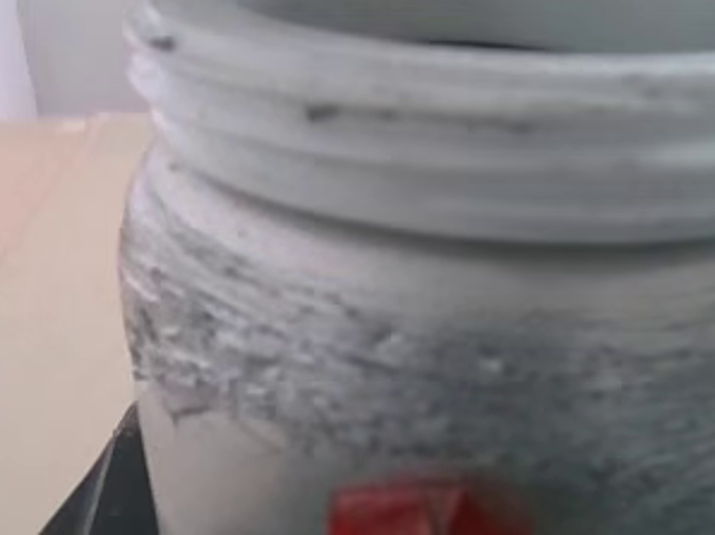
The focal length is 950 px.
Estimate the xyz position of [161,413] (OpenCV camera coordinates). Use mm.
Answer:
(-12, 9, 58)

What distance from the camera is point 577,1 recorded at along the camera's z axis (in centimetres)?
7.0

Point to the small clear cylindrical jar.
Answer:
(483, 418)

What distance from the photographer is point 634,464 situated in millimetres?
55

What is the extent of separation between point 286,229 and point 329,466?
0.046 feet

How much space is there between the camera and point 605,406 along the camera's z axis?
54 millimetres

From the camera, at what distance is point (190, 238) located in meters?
0.056

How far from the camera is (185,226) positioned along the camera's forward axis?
56 millimetres

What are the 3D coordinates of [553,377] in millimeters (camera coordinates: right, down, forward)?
(11, 6, 54)

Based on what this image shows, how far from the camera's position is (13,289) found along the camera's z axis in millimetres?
459

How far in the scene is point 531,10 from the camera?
0.233ft

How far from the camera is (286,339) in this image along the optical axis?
54 mm
